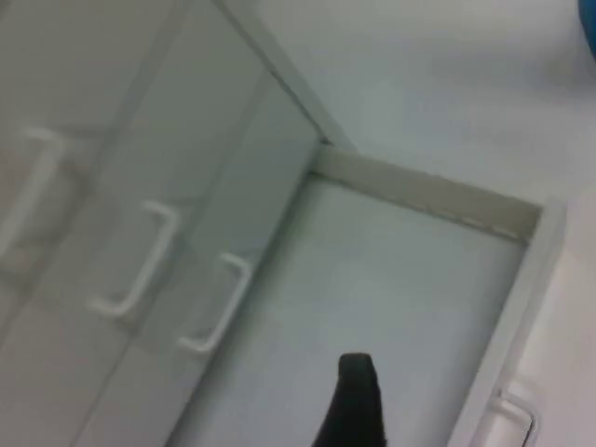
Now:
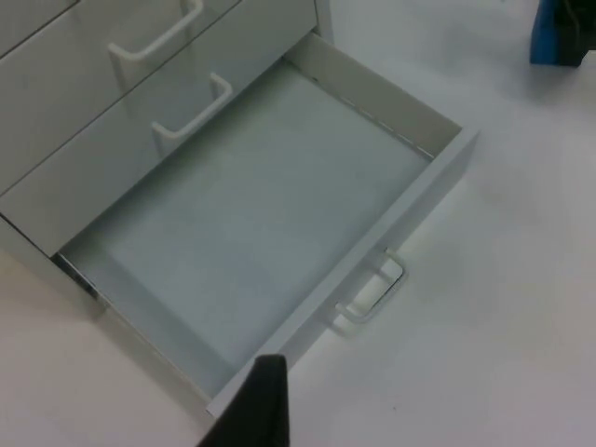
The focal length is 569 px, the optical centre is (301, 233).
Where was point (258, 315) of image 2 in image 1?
out of view
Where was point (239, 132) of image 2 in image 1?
[283, 276]
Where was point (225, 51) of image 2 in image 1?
[231, 226]
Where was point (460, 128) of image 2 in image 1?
[541, 209]
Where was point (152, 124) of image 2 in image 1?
[176, 342]
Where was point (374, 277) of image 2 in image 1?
[498, 417]
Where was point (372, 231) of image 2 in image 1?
[476, 390]
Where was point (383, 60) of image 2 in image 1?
[414, 130]
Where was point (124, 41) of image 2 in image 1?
[107, 288]
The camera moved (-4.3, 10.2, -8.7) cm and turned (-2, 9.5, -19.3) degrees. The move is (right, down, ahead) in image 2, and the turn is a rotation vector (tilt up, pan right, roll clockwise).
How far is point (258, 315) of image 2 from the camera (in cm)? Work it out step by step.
Match in image 1: out of view, so can't triangulate
Estimated depth: about 49.5 cm
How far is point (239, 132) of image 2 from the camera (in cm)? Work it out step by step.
Match in image 1: (283, 276)
Lens distortion: small
With the camera's turn undone = (283, 276) rotated by (2, -9.5, 19.3) degrees = (179, 233)
Shift in y = 233 - 132 = 101 px
Pixels from centre = 233 - 233 = 0 px
Depth = (focal length * move down - pixels from centre * move ahead) / shift = (569 * 10.2 - 0 * (-8.7)) / 101 = (5803.8 - 0) / 101 = 5803.8 / 101 = 57.5 cm
